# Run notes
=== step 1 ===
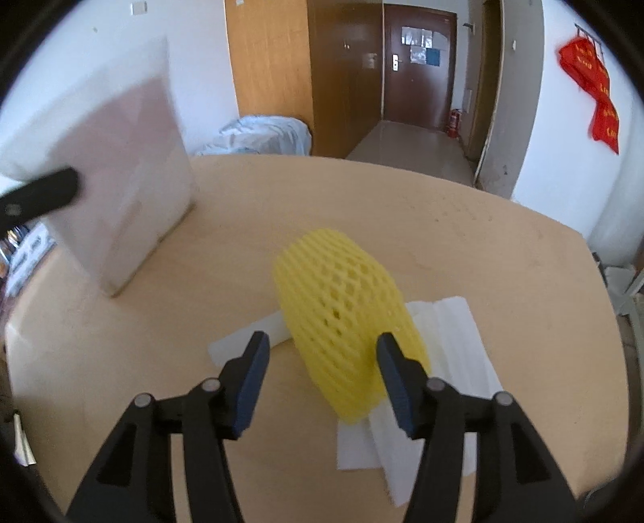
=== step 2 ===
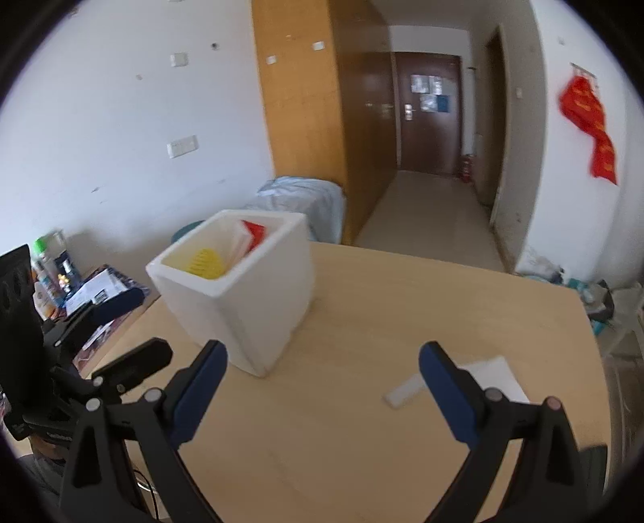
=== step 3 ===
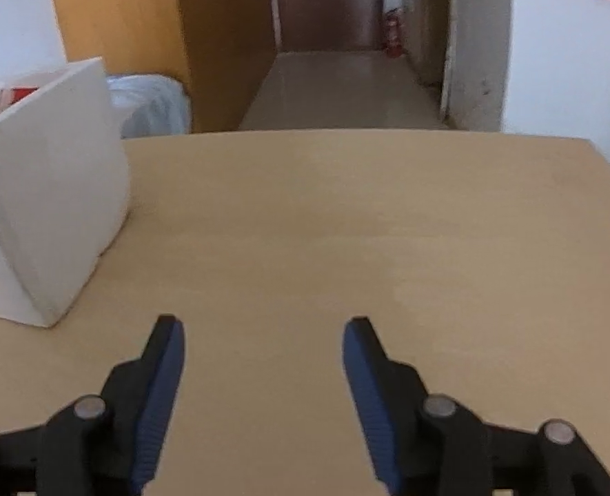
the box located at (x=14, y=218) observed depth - 0.235 metres
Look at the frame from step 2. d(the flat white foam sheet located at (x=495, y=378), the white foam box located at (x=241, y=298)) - 0.339 metres
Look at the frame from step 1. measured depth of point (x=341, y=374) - 0.108 metres
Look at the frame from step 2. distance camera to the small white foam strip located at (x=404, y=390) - 0.274 metres
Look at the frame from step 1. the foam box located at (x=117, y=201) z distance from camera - 0.171 metres
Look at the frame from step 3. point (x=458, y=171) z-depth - 0.442 metres
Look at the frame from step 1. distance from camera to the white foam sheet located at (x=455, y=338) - 0.151 metres
